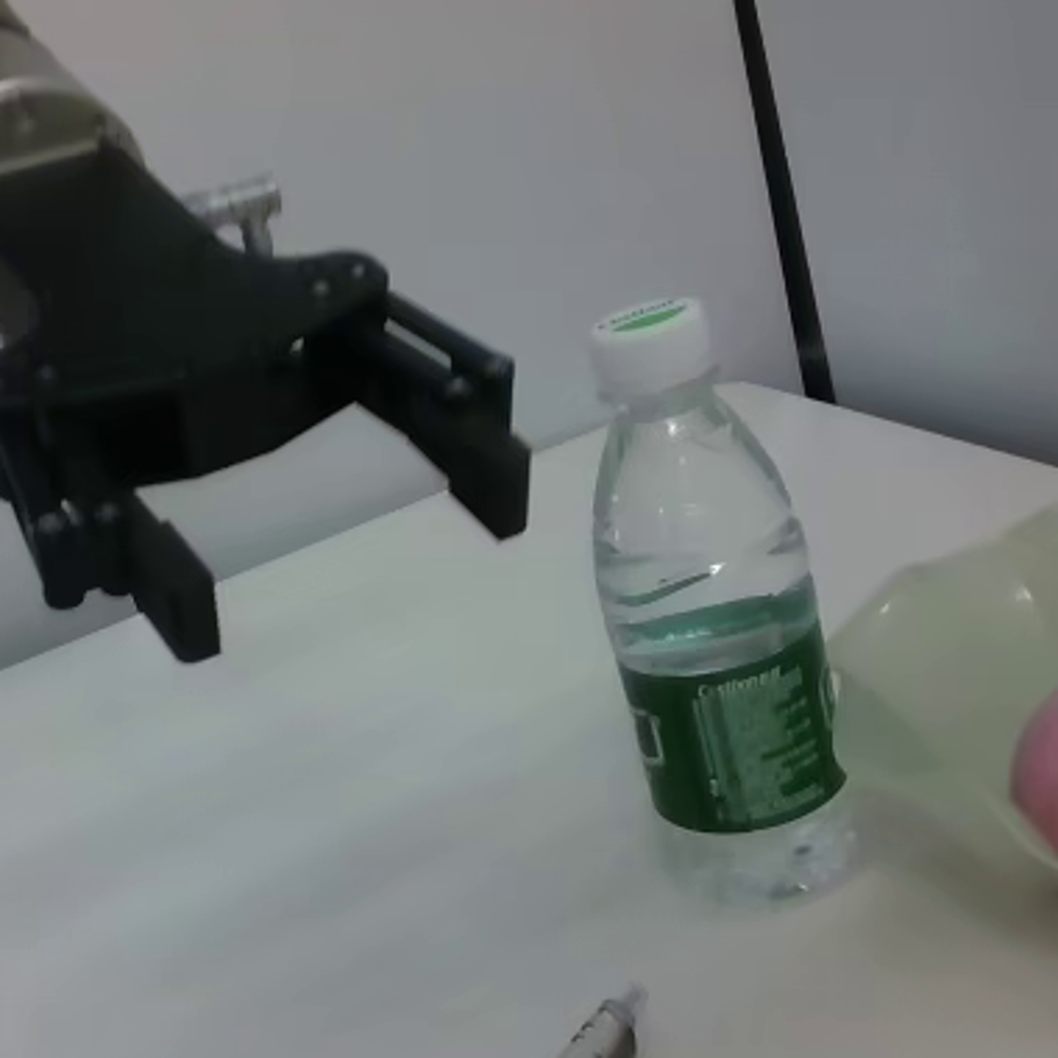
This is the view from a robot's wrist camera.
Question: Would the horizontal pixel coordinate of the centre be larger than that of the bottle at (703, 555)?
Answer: no

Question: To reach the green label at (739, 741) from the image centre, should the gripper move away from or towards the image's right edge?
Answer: towards

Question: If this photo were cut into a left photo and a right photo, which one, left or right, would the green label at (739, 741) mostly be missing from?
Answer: left

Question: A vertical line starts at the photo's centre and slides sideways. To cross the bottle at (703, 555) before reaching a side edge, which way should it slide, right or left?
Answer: right

